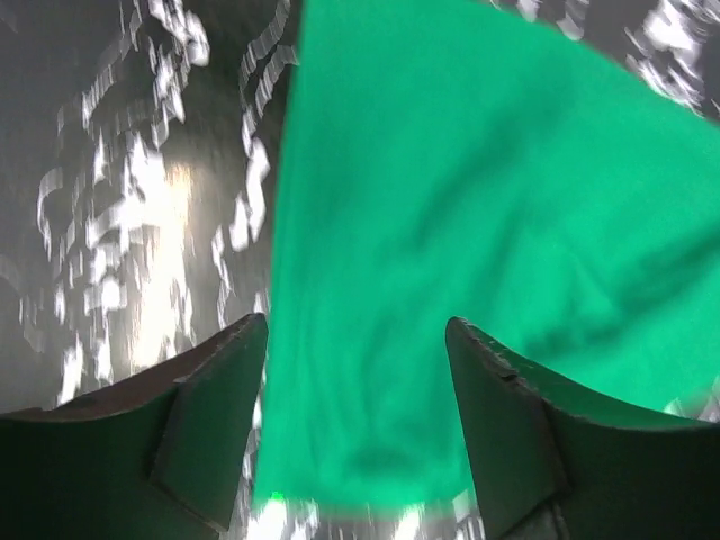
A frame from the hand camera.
Is the surface at (x=340, y=24) further away from the camera than the green cloth near (x=450, y=215)? (yes/no)
=> no
